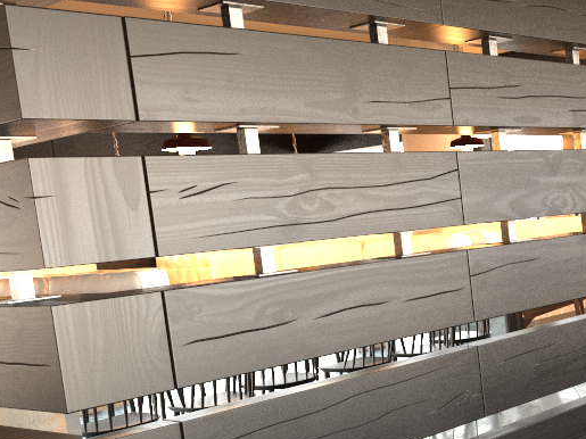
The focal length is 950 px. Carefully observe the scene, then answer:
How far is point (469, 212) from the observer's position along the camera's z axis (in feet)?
12.4

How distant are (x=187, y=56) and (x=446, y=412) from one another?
1533 millimetres

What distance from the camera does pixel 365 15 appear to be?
3581 mm

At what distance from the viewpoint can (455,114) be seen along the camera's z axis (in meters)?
3.78

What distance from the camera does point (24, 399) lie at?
121 inches

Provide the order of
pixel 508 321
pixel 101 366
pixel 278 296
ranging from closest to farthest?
pixel 101 366 < pixel 278 296 < pixel 508 321

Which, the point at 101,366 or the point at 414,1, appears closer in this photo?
the point at 101,366

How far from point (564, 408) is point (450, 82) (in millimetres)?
1517

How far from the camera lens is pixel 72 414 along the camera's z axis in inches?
118

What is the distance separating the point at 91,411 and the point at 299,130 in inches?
46.4

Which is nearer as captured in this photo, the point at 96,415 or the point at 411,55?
the point at 96,415

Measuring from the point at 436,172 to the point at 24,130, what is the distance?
1.31 metres

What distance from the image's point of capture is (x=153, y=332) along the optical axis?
120 inches

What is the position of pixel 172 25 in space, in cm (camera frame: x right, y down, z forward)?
(-32, -56, 315)

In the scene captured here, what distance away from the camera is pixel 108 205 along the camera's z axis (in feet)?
9.86

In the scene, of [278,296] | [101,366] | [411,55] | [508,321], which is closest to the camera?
[101,366]

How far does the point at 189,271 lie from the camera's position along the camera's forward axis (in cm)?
913

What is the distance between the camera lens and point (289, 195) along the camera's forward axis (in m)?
3.33

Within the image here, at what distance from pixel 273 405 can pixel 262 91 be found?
99 centimetres

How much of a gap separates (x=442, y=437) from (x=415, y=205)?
2.96 ft

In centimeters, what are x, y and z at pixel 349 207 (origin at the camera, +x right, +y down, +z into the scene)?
(18, -4, 346)

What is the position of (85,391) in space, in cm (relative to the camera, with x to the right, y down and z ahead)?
(-52, 47, 293)

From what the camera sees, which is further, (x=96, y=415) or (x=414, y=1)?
(x=414, y=1)
